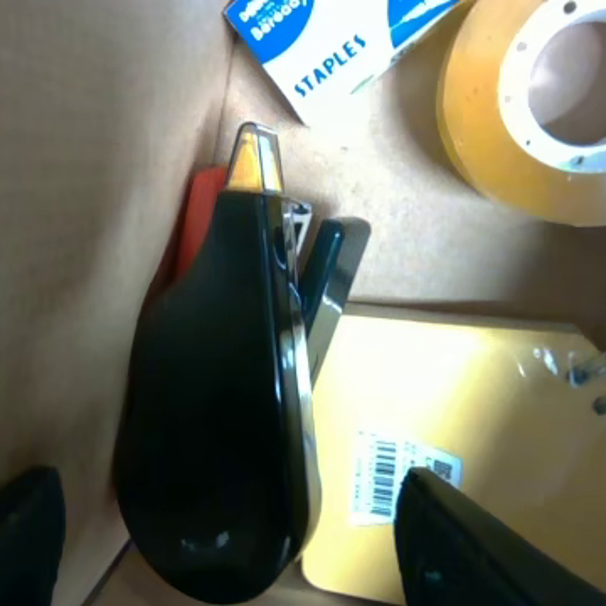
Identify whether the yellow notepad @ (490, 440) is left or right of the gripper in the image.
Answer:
Right, as far as I can tell.
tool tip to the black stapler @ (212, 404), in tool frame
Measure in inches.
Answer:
Go 0.1 inches left, 0.2 inches up and 0.7 inches forward.
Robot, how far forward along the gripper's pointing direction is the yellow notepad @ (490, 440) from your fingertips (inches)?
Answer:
1.2 inches more.
